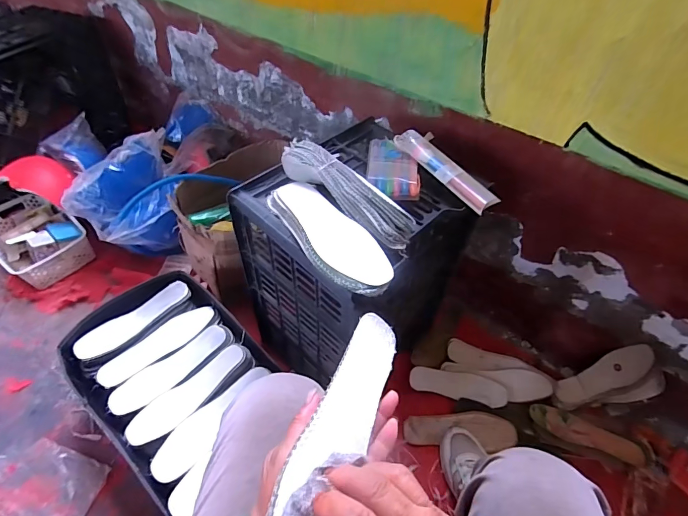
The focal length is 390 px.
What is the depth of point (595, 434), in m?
0.80
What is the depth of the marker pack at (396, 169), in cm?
63.9
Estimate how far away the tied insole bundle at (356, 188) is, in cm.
55.2
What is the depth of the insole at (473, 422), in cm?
80.8
